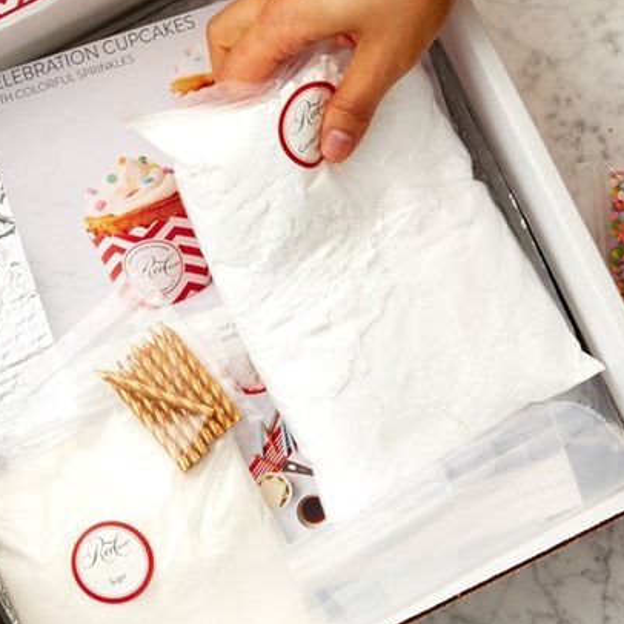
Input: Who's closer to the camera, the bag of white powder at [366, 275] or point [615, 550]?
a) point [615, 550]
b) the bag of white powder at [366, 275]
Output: b) the bag of white powder at [366, 275]
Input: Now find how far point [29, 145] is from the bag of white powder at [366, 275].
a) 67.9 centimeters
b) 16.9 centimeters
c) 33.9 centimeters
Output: b) 16.9 centimeters
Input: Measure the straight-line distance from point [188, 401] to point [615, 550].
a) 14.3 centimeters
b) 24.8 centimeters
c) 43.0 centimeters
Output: b) 24.8 centimeters
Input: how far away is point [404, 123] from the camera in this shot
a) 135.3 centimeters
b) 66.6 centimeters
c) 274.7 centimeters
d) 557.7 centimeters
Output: b) 66.6 centimeters
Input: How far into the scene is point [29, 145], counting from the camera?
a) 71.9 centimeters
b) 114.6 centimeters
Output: a) 71.9 centimeters
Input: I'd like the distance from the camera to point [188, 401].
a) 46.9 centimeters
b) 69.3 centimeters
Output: b) 69.3 centimeters
